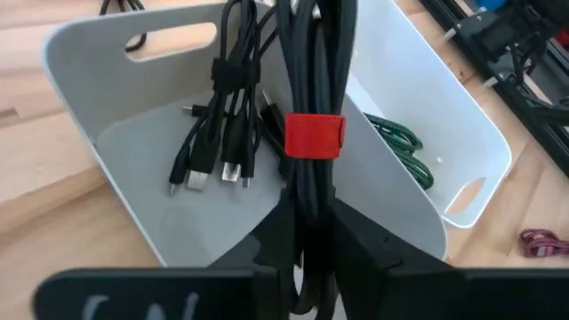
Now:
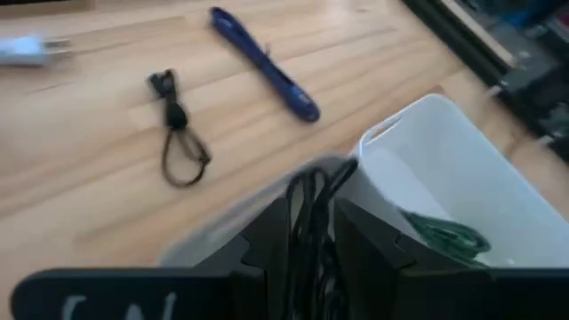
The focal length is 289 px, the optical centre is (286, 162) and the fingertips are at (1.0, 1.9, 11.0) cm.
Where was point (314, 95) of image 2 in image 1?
out of view
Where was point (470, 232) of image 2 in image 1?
[405, 131]
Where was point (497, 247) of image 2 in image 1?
[428, 146]
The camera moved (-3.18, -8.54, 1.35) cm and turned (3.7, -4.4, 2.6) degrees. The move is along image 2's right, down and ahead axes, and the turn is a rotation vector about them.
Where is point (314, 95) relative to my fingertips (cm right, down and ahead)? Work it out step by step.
Same point in image 1: out of view, so can't triangulate
Estimated depth ≈ 31.9 cm
Right of the camera = (x − centre x) × depth ÷ focal length = (314 − 286) × 31.9 ÷ 289 = 3.1 cm
Down from the camera = (y − centre y) × depth ÷ focal length = (95 − 162) × 31.9 ÷ 289 = -7.4 cm
Offset = (right, down, depth) − fingertips = (3.1, -7.4, 31.9) − (1.0, 1.9, 11.0) = (2.1, -9.3, 20.9) cm
Between the fingers? no
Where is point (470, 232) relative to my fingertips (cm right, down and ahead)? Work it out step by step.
Same point in image 1: (405, 131)
Lens distortion: small
Corrected for the turn = (405, 131) rotated by (-3.7, 4.4, -2.6) degrees = (430, 143)
Parallax in y = 143 − 232 = -89 px
Pixels from centre = 143 − 162 = -19 px
Depth = (focal length × move down − pixels from centre × move ahead) ÷ parallax = (289 × (-8.54) − (-19) × 1.35) ÷ (-89) = (-2468.06 − (-25.65)) ÷ (-89) = -2442.41 ÷ (-89) = 27.4 cm
Right of the camera ≈ 17.7 cm
Down from the camera ≈ 6.7 cm
Offset = (right, down, depth) − fingertips = (17.7, 6.7, 27.4) − (1.0, 1.9, 11.0) = (16.7, 4.8, 16.4) cm
Between the fingers? no
